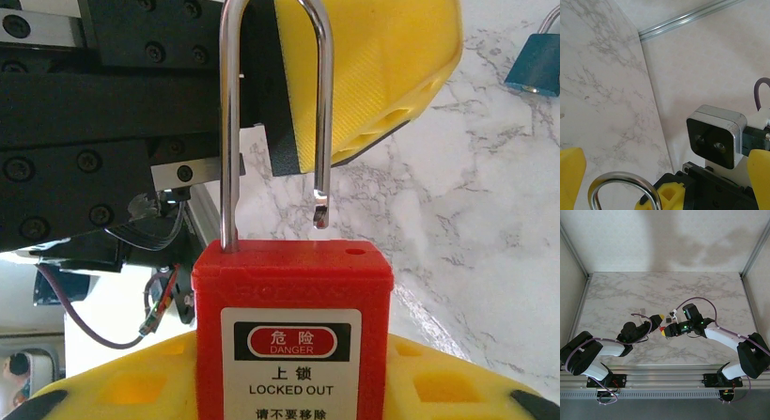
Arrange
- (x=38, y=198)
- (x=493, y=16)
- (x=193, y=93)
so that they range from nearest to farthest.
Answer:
(x=38, y=198), (x=193, y=93), (x=493, y=16)

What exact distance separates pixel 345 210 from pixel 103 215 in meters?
0.185

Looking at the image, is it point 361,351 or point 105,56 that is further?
point 105,56

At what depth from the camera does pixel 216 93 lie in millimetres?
122

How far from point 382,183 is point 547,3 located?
0.400ft

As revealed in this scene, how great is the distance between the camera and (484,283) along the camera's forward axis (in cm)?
18.0

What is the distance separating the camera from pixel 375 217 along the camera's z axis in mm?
237

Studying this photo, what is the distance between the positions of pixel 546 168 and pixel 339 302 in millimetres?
154

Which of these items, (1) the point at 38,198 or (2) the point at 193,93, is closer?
(1) the point at 38,198

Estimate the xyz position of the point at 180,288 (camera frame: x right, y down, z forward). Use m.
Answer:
(-0.113, 0.090, 0.421)

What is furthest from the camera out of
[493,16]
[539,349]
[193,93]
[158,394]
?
[493,16]

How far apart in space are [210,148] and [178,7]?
1.73 inches

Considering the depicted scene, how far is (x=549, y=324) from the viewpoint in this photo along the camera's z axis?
157mm

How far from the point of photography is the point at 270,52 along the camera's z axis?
0.404ft

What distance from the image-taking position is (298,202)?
0.298 m

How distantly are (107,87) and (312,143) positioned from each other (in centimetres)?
6.3

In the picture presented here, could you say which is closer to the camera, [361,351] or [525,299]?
[361,351]

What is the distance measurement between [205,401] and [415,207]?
17.6 centimetres

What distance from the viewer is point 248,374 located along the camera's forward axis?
72mm

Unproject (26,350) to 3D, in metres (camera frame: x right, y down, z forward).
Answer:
(-1.095, 0.610, 1.606)

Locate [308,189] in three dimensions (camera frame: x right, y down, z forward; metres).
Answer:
(0.023, -0.016, 0.292)

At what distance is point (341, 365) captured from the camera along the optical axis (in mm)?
71

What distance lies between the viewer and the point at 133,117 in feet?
0.342
